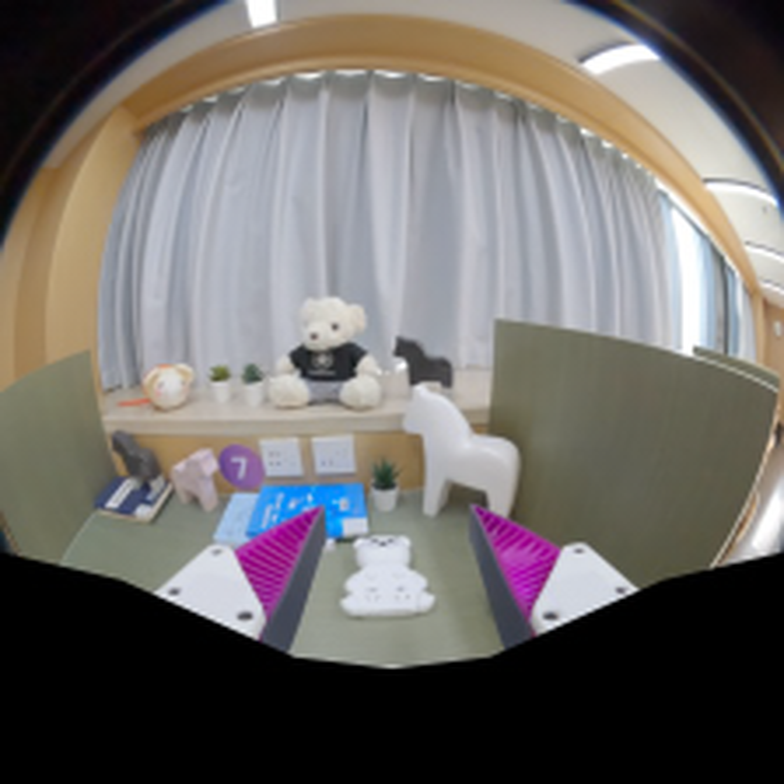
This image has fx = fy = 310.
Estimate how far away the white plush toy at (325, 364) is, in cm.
69.7
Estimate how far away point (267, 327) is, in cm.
100.1
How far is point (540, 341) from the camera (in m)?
0.458
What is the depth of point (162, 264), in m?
0.770
